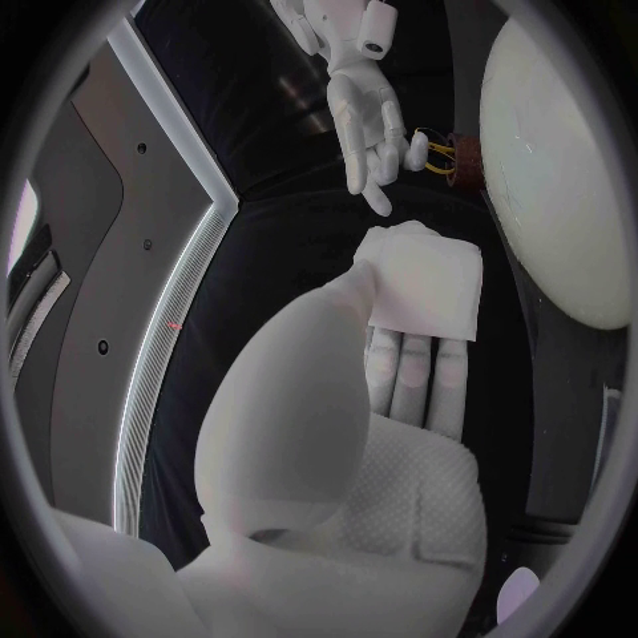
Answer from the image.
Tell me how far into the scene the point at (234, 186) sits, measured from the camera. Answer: approximately 126.7 centimeters
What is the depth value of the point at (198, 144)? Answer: approximately 89.6 centimeters
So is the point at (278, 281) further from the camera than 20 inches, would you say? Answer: yes
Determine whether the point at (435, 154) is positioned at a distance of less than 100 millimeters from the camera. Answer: no
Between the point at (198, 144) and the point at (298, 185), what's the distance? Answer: approximately 82.7 centimeters
